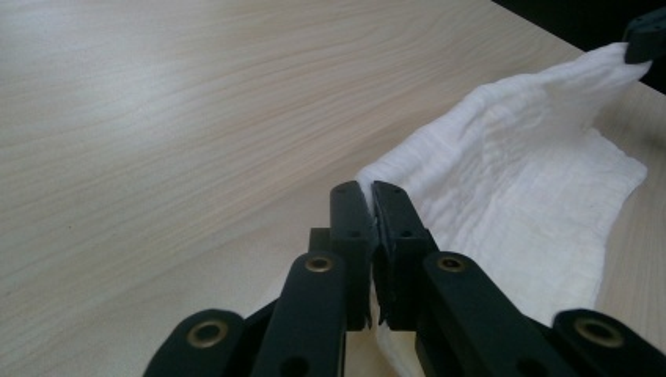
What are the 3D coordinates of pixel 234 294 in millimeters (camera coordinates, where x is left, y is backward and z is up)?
(42, -144, -45)

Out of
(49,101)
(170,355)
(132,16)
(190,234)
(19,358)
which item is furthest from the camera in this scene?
(132,16)

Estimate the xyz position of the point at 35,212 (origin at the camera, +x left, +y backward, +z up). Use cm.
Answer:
(12.8, -14.5, -1.0)

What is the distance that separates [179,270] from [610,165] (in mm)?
324

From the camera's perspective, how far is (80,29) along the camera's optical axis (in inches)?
9.07

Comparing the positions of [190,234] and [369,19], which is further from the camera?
[369,19]

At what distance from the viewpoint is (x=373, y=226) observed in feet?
0.314

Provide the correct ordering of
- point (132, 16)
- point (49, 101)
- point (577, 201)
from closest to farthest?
point (49, 101)
point (577, 201)
point (132, 16)

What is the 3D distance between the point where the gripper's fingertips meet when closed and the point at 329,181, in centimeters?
8.6

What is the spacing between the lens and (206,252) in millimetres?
153

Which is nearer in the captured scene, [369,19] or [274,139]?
[274,139]

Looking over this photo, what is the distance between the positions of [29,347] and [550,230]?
25.5 centimetres

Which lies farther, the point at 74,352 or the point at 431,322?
the point at 74,352

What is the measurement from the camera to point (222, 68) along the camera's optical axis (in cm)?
24.1

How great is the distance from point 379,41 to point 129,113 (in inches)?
9.13

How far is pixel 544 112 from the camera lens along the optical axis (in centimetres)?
22.5

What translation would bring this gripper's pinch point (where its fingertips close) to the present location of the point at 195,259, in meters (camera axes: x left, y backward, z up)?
(0.070, -0.036, -0.024)

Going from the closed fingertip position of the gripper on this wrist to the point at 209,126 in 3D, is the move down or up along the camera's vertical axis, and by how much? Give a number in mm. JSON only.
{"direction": "up", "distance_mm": 45}

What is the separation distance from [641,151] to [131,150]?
417 millimetres

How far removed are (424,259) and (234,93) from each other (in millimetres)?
193

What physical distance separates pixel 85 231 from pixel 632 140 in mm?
438

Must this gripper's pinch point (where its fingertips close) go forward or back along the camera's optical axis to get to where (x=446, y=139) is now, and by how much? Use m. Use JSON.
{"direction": "forward", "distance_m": 0.047}

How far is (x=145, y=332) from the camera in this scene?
127mm

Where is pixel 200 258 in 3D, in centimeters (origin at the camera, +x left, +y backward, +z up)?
(5.9, -15.0, -3.1)

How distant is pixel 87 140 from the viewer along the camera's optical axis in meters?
0.175

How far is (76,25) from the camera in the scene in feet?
0.761

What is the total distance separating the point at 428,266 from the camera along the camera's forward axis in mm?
69
